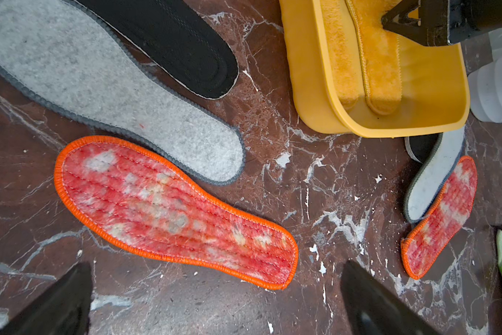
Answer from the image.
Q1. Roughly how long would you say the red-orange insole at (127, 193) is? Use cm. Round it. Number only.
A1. 24

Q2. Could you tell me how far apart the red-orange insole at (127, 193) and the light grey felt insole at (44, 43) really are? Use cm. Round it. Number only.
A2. 13

